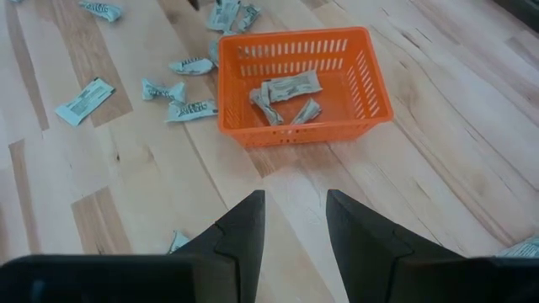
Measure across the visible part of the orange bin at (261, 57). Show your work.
True size ≈ 15.2 cm
Opposite edges: (219, 92), (382, 81)
Size in pixels = √((382 - 219)² + (92 - 81)²) = 163 px
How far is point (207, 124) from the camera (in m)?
0.304
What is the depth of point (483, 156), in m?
0.283
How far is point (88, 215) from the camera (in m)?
0.265
